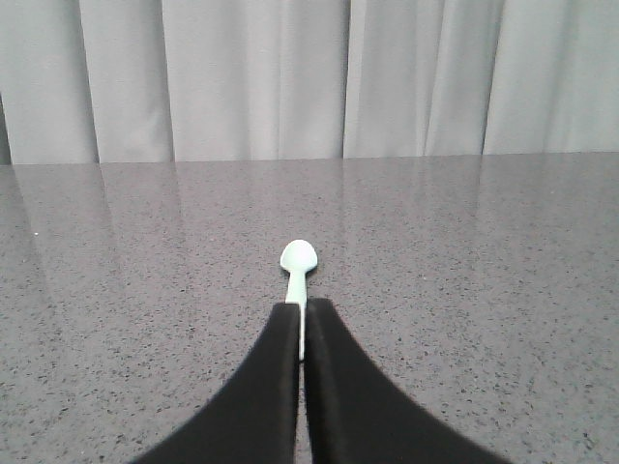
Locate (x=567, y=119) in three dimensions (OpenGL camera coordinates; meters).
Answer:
(0.437, 0.152, -0.790)

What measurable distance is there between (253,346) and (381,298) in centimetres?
29.3

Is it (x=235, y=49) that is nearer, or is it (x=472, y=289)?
(x=472, y=289)

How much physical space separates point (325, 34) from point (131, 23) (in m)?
0.28

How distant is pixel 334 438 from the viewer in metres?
0.07

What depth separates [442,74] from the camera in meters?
0.74

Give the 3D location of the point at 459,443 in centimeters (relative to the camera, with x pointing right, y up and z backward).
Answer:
(2.1, -3.1, -6.5)

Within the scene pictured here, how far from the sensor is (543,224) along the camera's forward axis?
1.669ft

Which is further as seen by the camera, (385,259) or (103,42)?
(103,42)

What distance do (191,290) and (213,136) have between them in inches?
16.76

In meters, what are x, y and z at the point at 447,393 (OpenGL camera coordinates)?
(0.085, -0.103, -0.277)

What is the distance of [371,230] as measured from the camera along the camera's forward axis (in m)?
0.50

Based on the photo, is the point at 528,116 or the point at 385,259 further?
the point at 528,116

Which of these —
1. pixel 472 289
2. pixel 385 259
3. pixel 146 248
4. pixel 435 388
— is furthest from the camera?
pixel 146 248

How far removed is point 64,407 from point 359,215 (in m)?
0.35

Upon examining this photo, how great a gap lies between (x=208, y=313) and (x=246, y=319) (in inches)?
1.18

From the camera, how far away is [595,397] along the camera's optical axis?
0.894 ft

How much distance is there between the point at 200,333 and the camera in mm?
335

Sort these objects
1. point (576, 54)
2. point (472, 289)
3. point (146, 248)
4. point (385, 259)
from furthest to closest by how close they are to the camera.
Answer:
point (576, 54)
point (146, 248)
point (385, 259)
point (472, 289)

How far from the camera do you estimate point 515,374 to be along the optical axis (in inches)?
11.48

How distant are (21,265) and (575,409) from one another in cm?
44.1

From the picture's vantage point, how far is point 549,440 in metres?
0.24

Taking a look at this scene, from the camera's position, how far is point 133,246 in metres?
0.47
